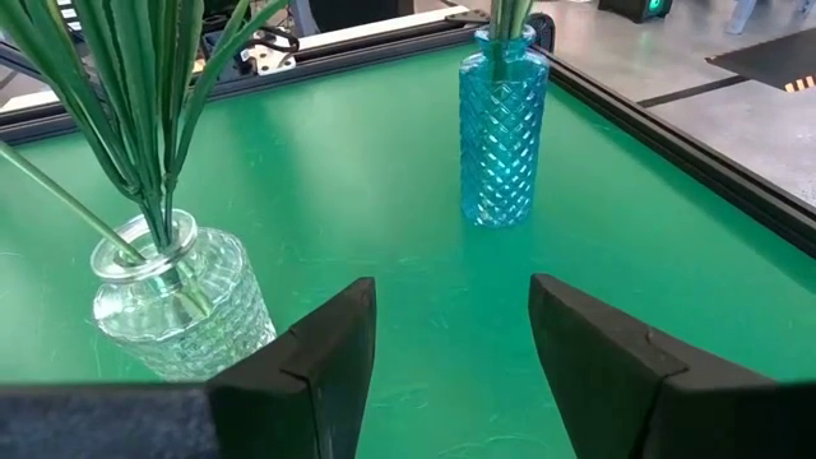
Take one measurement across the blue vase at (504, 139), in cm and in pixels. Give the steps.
Actual size ~ 12.6 cm
Edges: (504, 42), (504, 226)
Size in pixels = 226 - 42 = 184 px
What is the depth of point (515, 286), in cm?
26.9
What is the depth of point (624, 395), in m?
0.066
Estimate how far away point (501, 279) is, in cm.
27.4
